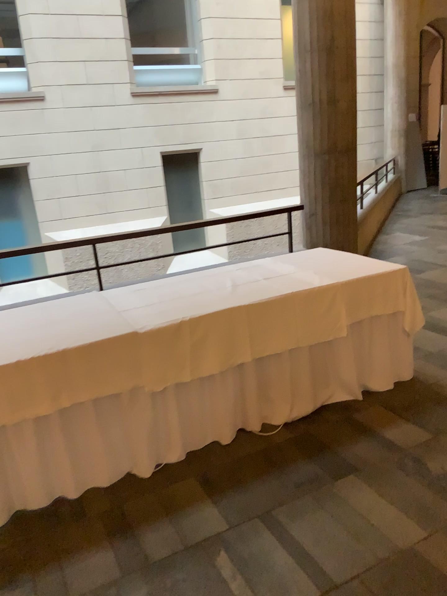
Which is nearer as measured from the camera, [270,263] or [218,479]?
[218,479]

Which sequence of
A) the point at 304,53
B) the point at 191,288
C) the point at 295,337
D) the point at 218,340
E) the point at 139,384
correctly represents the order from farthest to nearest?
the point at 304,53, the point at 191,288, the point at 295,337, the point at 218,340, the point at 139,384

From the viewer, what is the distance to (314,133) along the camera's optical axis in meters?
4.45

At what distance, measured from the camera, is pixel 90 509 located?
2.23 metres

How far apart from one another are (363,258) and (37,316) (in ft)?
6.76

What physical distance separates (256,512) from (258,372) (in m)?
0.76

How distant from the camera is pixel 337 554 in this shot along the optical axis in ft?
6.15

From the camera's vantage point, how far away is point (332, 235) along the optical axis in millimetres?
4590

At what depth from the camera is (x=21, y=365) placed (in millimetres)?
2100

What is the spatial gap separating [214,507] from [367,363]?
1.34 m

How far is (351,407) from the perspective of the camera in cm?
289

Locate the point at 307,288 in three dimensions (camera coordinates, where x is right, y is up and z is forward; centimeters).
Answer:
(47, 2, 271)

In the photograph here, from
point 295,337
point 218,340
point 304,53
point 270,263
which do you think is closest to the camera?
point 218,340

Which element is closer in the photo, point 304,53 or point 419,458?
point 419,458

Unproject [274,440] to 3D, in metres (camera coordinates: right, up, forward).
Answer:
(0.28, -0.79, 2.63)

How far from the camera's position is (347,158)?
4461mm

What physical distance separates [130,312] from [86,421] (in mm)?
585

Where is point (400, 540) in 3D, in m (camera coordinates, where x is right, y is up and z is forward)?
(0.69, -0.96, 1.91)

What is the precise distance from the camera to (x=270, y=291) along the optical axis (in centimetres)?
270

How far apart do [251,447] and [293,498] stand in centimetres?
44

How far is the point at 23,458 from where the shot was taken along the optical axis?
218 centimetres

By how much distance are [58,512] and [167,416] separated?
25.4 inches

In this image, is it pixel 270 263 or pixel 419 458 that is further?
pixel 270 263
